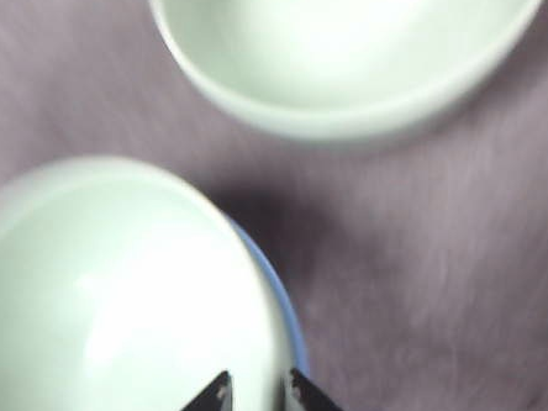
(1) how far should the hand go to the side and up or down to be in front of the bowl located at [312, 62]
I need it in mm.
Solution: Right: 23 millimeters, then up: 72 millimeters.
(2) I need the approach-axis distance from the fingertips to the bowl located at [312, 62]. I need it in mm.
Solution: Approx. 138 millimeters.
